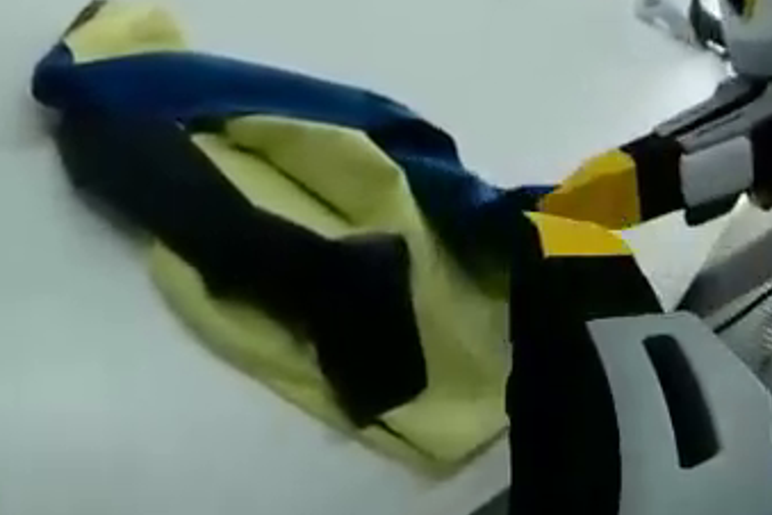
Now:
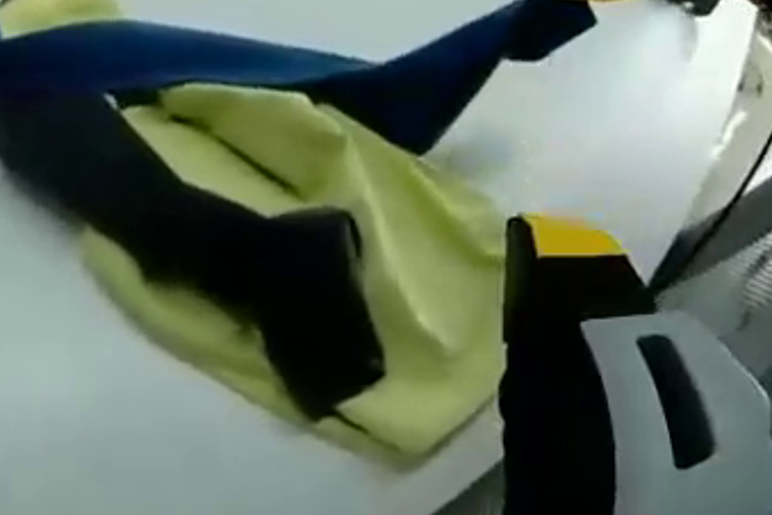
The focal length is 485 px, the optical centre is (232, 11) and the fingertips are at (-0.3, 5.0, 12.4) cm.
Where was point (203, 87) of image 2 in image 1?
[267, 119]
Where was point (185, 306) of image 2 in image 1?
[245, 319]
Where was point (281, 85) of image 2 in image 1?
[338, 121]
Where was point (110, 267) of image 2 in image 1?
[176, 281]
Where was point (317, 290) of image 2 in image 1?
[370, 309]
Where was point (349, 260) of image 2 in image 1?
[402, 283]
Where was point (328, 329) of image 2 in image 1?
[378, 345]
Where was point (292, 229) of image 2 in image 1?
[355, 252]
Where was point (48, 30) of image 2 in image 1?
[120, 58]
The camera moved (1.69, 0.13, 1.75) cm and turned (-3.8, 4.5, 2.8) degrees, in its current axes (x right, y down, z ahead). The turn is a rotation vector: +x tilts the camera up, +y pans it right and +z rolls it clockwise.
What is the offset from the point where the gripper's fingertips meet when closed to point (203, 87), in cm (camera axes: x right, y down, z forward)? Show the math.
Match in image 1: (267, 119)
Lens distortion: small
With the camera's turn undone = (267, 119) rotated by (3.8, -4.5, -2.8) degrees = (233, 85)
Shift in x = 233 - 203 = 30 px
Pixels from centre = 233 - 232 = 1 px
Depth = (focal length × move right - pixels from centre × move ahead) / shift = (485 × 1.69 - 1 × 1.75) / 30 = (819.65 - 1.75) / 30 = 817.9 / 30 = 27.3 cm
Right of the camera = (x - centre x) × depth / focal length = (203 - 232) × 27.3 / 485 = -1.6 cm
Down from the camera = (y - centre y) × depth / focal length = (87 - 11) × 27.3 / 485 = 4.3 cm
From the fingertips = (right, down, depth) - fingertips = (-1.6, 4.3, 27.3) - (-0.3, 5.0, 12.4) = (-1.3, -0.7, 14.9) cm
Between the fingers? no
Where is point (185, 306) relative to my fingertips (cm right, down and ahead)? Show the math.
Match in image 1: (245, 319)
Lens distortion: too large to triangulate
Depth ≈ 17.2 cm
Right of the camera ≈ -1.9 cm
Down from the camera ≈ 12.1 cm
From the fingertips = (right, down, depth) - fingertips = (-1.9, 12.1, 17.2) - (-0.3, 5.0, 12.4) = (-1.6, 7.1, 4.8) cm
Between the fingers? no
